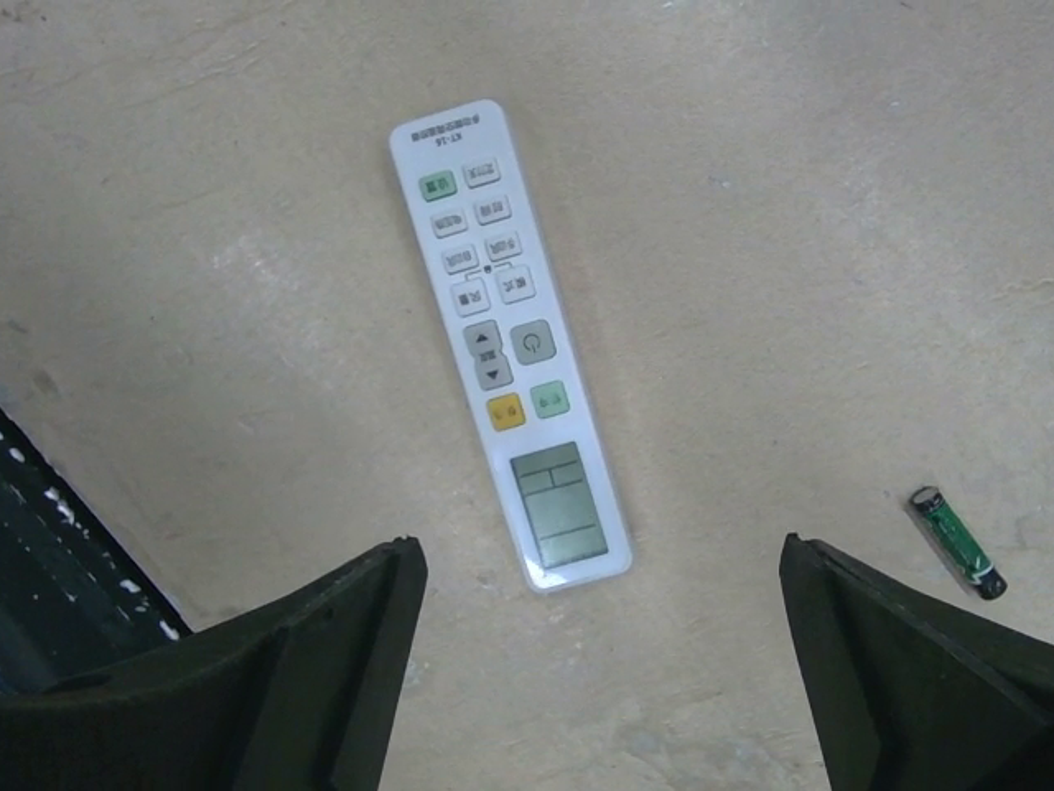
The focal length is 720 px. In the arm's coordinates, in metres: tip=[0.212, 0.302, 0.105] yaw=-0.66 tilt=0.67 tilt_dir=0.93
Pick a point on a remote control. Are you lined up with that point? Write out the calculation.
Remote control: pixel (509, 346)
Spot straight below the gripper: (607, 457)
Error right in the image ≈ -0.030 m
Error up in the image ≈ 0.034 m
Image right, in the arm's axes = (cos(yaw), sin(yaw)) = (cos(-0.66), sin(-0.66)) = (0.790, -0.613)
Image up, in the arm's axes = (-sin(yaw), cos(yaw)) = (0.613, 0.790)
Move = error right × image right + error up × image up = -0.030 × (0.790, -0.613) + 0.034 × (0.613, 0.790) = (-0.003, 0.045) m
Goal = tip + move = (0.212, 0.302) + (-0.003, 0.045) = (0.209, 0.347) m
Length of the move = √((-0.003)² + 0.045²) = 0.045 m
Lined up (within 0.02 m)? 0.045 ≥ 0.02, so no
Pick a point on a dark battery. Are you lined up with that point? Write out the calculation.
Dark battery: pixel (957, 541)
Spot straight below the gripper: (607, 457)
Error right in the image ≈ 0.115 m
Error up in the image ≈ -0.030 m
Image right, in the arm's axes = (cos(yaw), sin(yaw)) = (cos(-0.66), sin(-0.66)) = (0.790, -0.613)
Image up, in the arm's axes = (-sin(yaw), cos(yaw)) = (0.613, 0.790)
Move = error right × image right + error up × image up = 0.115 × (0.790, -0.613) + (-0.030) × (0.613, 0.790) = (0.072, -0.094) m
Goal = tip + move = (0.212, 0.302) + (0.072, -0.094) = (0.284, 0.208) m
Length of the move = √(0.072² + (-0.094)²) = 0.118 m
Lined up (within 0.02 m)? 0.118 ≥ 0.02, so no
